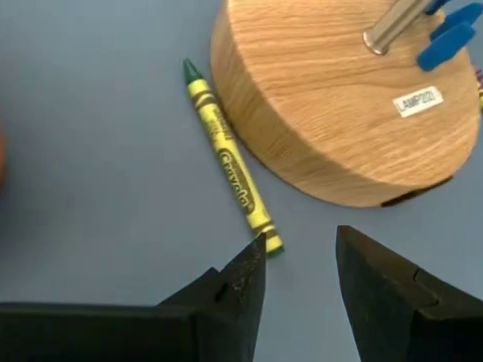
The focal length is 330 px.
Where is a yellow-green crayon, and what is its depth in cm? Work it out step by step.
Position in the image: (230, 172)
Edges: (184, 59), (275, 254)
Apparent size = sqrt((275 - 184)^2 + (254 - 59)^2) = 215 px
True size: about 9.0 cm
Depth = focal length * true size / apparent size = 330 * 9.0 / 215 = 13.8 cm
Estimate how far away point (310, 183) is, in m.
0.136
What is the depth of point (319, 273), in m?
0.138
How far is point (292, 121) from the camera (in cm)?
11.7
